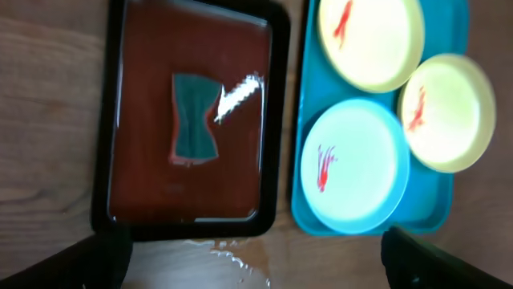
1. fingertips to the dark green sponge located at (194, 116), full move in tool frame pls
Left 0.070 metres, then down 0.027 metres, then forward 0.202 metres
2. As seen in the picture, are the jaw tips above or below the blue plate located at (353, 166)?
Below
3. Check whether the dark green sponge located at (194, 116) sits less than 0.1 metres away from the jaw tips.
No
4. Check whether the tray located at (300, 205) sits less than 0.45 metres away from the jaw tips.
Yes
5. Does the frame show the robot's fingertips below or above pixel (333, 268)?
Above
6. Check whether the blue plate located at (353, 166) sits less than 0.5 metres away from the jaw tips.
Yes
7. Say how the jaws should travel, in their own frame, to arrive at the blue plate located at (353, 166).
Right 0.138 metres, then down 0.121 metres, then forward 0.254 metres
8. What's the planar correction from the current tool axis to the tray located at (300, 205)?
Right 0.058 metres, then down 0.153 metres
